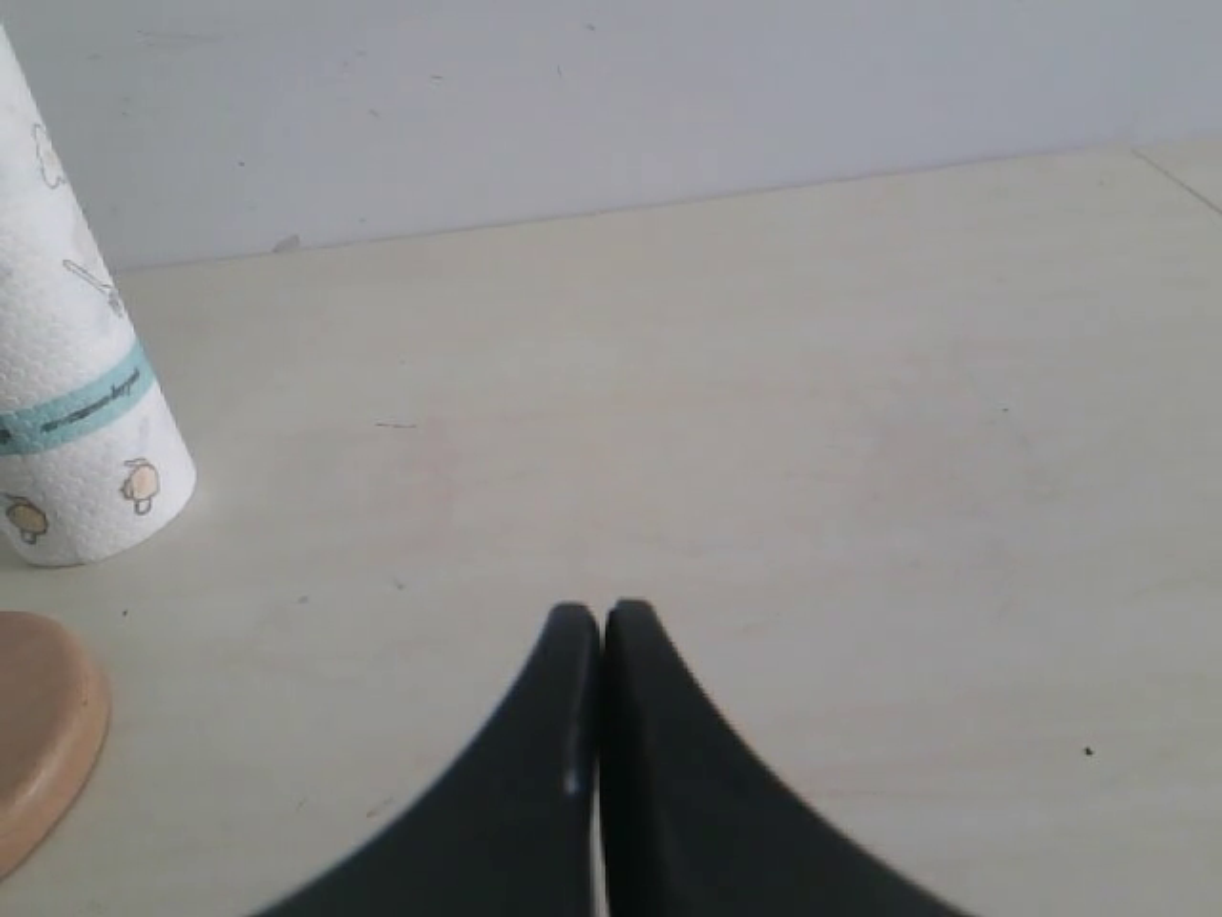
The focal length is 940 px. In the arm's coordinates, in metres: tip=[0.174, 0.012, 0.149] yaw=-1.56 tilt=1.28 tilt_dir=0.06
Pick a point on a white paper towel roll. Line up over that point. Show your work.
White paper towel roll: at (67, 440)
Spot straight below the gripper: below the image
Gap right in the image ~ -0.237 m
Gap up in the image ~ 0.231 m
Image right, in the arm's axes = (cos(yaw), sin(yaw)) = (cos(-1.56), sin(-1.56)) = (0.011, -1.000)
Image up, in the arm's axes = (-sin(yaw), cos(yaw)) = (1.000, 0.011)
Move = gap right * image right + gap up * image up = -0.237 * (0.011, -1.000) + 0.231 * (1.000, 0.011) = (0.228, 0.240) m
Target = tip + move = (0.174, 0.012) + (0.228, 0.240) = (0.402, 0.252) m
Length of the move = sqrt(0.228**2 + 0.240**2) = 0.331 m
Lined up already (within 0.02 m)? 0.331 >= 0.02, so no
